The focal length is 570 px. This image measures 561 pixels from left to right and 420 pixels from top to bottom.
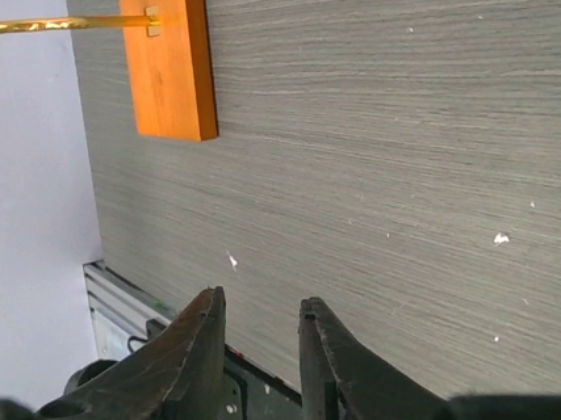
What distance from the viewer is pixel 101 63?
2.177 feet

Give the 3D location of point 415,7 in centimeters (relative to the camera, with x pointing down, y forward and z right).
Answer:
(-11.6, 33.2, 7.7)

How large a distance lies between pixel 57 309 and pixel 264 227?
0.504m

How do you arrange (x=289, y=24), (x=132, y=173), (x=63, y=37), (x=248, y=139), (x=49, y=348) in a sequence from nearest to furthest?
(x=289, y=24), (x=248, y=139), (x=132, y=173), (x=63, y=37), (x=49, y=348)

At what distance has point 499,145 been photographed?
31.0 cm

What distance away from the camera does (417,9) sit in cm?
33.1

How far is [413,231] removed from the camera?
367mm

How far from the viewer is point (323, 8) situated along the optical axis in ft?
1.260

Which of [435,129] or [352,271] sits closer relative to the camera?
[435,129]

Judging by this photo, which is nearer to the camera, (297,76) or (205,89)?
(297,76)

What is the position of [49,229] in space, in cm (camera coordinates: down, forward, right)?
(2.8, 82.0, -33.7)

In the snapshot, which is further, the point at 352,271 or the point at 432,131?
the point at 352,271

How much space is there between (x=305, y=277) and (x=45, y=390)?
59.7cm

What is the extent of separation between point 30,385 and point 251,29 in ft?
2.205

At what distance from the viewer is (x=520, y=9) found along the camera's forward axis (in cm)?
28.6

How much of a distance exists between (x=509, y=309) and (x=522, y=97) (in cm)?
11.9

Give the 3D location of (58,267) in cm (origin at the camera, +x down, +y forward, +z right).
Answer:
(8.6, 84.0, -33.3)

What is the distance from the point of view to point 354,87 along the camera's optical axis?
1.242 ft

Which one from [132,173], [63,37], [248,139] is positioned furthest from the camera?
[63,37]

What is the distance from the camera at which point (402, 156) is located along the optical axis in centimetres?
36.1

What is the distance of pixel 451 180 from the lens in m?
0.337

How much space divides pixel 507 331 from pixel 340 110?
0.178m

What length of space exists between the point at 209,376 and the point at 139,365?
2.9 centimetres
